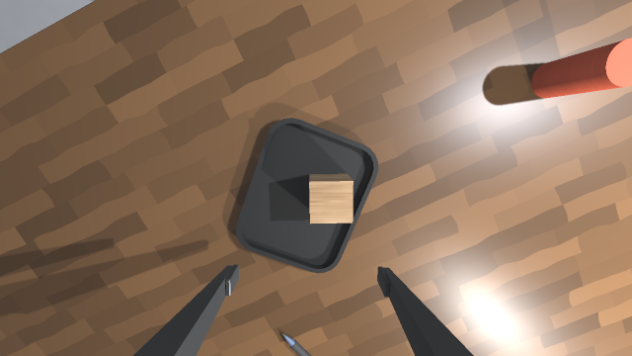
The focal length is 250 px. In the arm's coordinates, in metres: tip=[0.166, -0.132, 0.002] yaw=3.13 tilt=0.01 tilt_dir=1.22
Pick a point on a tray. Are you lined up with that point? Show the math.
Tray: pixel (286, 195)
Going straight down, the gripper lands at: (310, 218)
Gap right in the image ≈ -0.024 m
Gap up in the image ≈ 0.010 m
Image right, in the arm's axes = (cos(yaw), sin(yaw)) = (cos(3.13), sin(3.13)) = (-1.000, 0.012)
Image up, in the arm's axes = (-sin(yaw), cos(yaw)) = (-0.012, -1.000)
Move = gap right * image right + gap up * image up = -0.024 * (-1.000, 0.012) + 0.010 * (-0.012, -1.000) = (0.024, -0.010) m
Goal = tip + move = (0.166, -0.132) + (0.024, -0.010) = (0.190, -0.142) m
Length of the move = sqrt(0.024^2 + (-0.010)^2) = 0.026 m
Lined up (within 0.02 m)? 0.026 >= 0.02, so no
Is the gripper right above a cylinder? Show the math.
Cylinder: pixel (586, 71)
Going straight down, the gripper lands at: (310, 218)
Gap right in the image ≈ 0.204 m
Gap up in the image ≈ 0.120 m
Image right, in the arm's axes = (cos(yaw), sin(yaw)) = (cos(3.13), sin(3.13)) = (-1.000, 0.012)
Image up, in the arm's axes = (-sin(yaw), cos(yaw)) = (-0.012, -1.000)
Move = gap right * image right + gap up * image up = 0.204 * (-1.000, 0.012) + 0.120 * (-0.012, -1.000) = (-0.205, -0.118) m
Goal = tip + move = (0.166, -0.132) + (-0.205, -0.118) = (-0.039, -0.250) m
Length of the move = sqrt((-0.205)^2 + (-0.118)^2) = 0.237 m
Lined up (within 0.02 m)? 0.237 >= 0.02, so no
